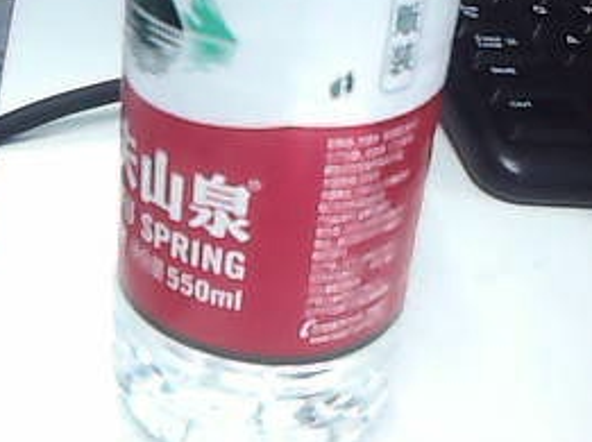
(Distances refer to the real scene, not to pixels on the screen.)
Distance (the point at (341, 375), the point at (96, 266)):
0.097 m
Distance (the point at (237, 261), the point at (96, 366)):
0.078 m
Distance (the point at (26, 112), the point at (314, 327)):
0.169 m
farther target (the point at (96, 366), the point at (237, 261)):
The point at (96, 366)
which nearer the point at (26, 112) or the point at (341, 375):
The point at (341, 375)
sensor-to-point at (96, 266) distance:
0.287 m
